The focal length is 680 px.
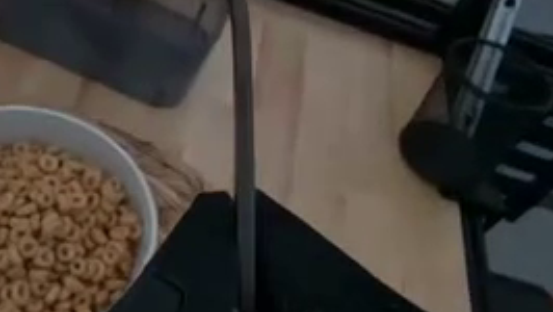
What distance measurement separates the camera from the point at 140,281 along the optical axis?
2.87 inches

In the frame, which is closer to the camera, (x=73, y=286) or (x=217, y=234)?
(x=217, y=234)

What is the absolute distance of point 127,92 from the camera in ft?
1.78

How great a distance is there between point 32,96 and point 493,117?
1.362ft

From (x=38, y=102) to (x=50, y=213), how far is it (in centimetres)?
17.8

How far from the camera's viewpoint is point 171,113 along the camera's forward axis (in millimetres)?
552

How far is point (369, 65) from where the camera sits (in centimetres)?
68.7

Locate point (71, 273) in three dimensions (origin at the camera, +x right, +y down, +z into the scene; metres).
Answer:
(-0.111, 0.064, 0.356)

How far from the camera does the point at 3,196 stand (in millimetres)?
353

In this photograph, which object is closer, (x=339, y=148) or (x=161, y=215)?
(x=161, y=215)

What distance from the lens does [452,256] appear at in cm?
57.5

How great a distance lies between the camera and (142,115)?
53.8 centimetres

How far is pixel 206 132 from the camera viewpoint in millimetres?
555

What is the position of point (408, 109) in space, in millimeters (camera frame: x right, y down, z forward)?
(124, -46, 670)

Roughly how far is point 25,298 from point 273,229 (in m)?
0.29

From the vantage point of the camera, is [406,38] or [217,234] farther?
[406,38]

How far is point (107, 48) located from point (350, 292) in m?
0.47
